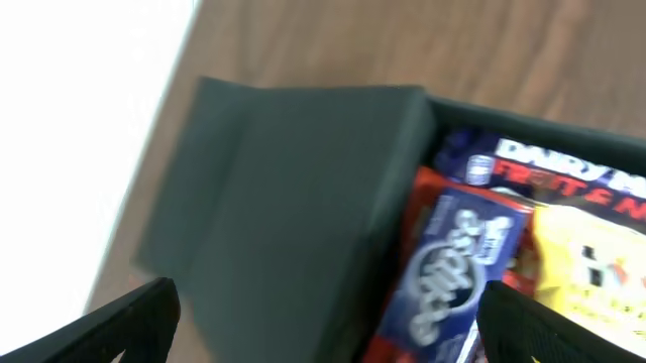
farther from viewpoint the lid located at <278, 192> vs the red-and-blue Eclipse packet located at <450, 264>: The lid
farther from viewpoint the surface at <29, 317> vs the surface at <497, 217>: The surface at <29, 317>
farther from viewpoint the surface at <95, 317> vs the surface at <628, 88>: The surface at <628, 88>
